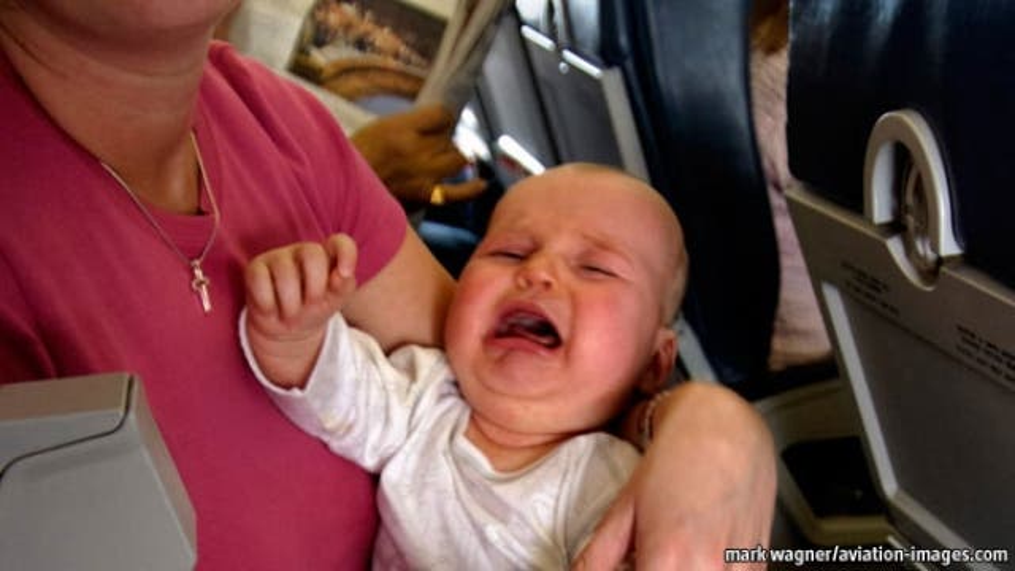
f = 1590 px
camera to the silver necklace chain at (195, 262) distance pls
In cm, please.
About 111.7 cm.

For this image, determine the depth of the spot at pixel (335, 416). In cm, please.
About 120.9 cm.

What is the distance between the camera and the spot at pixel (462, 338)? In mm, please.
About 1308 mm.

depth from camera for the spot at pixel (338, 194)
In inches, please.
About 49.7 in.

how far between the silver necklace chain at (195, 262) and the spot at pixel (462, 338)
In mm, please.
About 271 mm.

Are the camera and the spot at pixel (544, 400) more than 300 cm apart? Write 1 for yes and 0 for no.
0

